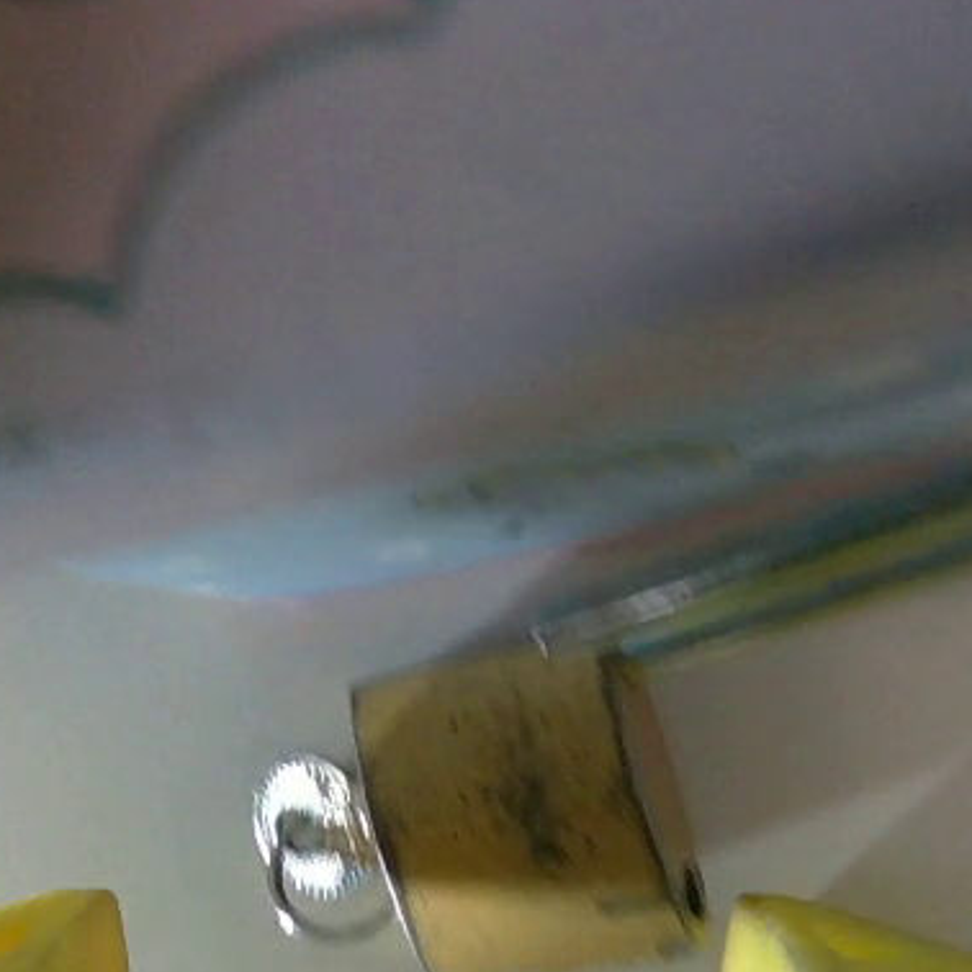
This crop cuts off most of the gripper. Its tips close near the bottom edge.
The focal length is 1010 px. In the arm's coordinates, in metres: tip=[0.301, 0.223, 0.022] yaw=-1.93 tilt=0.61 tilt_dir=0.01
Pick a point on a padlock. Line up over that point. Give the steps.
Padlock: at (520, 813)
Going straight down, the gripper lands at: (426, 942)
Gap right in the picture ≈ 0.010 m
Gap up in the picture ≈ 0.012 m
Picture right, in the arm's axes = (cos(yaw), sin(yaw)) = (cos(-1.93), sin(-1.93)) = (-0.352, -0.936)
Picture up, in the arm's axes = (-sin(yaw), cos(yaw)) = (0.936, -0.352)
Move = gap right × picture right + gap up × picture up = 0.010 × (-0.352, -0.936) + 0.012 × (0.936, -0.352) = (0.008, -0.014) m
New position = tip + move = (0.301, 0.223) + (0.008, -0.014) = (0.309, 0.209) m
Distance to move = √(0.008² + (-0.014)²) = 0.016 m
Lined up already (within 0.02 m)? 0.016 < 0.02, so yes
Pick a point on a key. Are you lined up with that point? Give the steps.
Key: at (315, 847)
Going straight down, the gripper lands at: (426, 942)
Gap right in the picture ≈ -0.014 m
Gap up in the picture ≈ 0.006 m
Picture right, in the arm's axes = (cos(yaw), sin(yaw)) = (cos(-1.93), sin(-1.93)) = (-0.352, -0.936)
Picture up, in the arm's axes = (-sin(yaw), cos(yaw)) = (0.936, -0.352)
Move = gap right × picture right + gap up × picture up = -0.014 × (-0.352, -0.936) + 0.006 × (0.936, -0.352) = (0.011, 0.011) m
New position = tip + move = (0.301, 0.223) + (0.011, 0.011) = (0.312, 0.234) m
Distance to move = √(0.011² + 0.011²) = 0.016 m
Lined up (within 0.02 m)? 0.016 < 0.02, so yes
